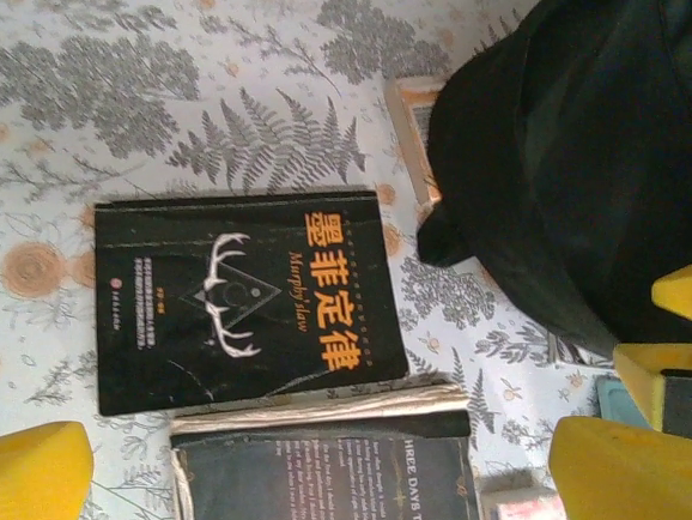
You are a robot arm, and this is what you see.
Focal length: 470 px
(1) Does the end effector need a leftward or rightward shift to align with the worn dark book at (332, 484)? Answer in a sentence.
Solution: Pretty sure it's right.
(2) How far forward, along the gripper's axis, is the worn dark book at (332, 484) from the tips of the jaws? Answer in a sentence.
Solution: It's 0.150 m.
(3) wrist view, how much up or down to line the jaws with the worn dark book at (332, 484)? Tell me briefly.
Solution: Looks like 0.196 m down.
